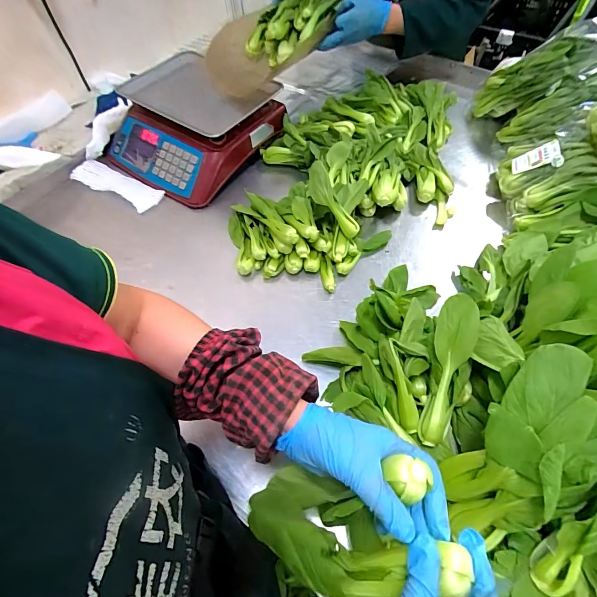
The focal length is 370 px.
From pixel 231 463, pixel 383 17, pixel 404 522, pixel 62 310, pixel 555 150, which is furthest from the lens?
pixel 383 17

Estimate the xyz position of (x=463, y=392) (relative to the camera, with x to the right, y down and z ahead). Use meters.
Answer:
(0.223, 0.127, 0.494)

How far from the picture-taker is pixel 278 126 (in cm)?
88.3

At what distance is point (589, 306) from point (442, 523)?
0.34 m

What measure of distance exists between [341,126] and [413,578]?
847 mm

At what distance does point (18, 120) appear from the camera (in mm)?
1006

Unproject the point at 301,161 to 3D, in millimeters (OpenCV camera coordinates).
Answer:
(6, -315, 836)

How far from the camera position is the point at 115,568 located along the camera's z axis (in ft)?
0.69

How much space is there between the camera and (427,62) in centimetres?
96.6

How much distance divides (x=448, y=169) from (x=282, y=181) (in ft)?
1.24

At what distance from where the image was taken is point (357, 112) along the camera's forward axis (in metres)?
0.87

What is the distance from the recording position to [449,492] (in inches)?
16.68

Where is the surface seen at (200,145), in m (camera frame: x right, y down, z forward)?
(-0.210, -0.328, 0.784)

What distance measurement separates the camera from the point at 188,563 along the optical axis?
0.932 feet

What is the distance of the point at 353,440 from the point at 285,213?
50.0 cm

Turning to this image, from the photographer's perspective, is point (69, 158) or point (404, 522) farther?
point (69, 158)

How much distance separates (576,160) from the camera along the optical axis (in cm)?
64.8

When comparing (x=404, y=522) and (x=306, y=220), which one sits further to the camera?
(x=306, y=220)

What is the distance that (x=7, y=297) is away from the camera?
0.661 feet

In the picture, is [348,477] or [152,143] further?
[152,143]

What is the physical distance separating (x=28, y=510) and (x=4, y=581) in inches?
1.13

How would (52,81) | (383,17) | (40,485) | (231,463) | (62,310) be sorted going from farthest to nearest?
(52,81)
(383,17)
(231,463)
(62,310)
(40,485)

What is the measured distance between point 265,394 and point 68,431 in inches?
6.44
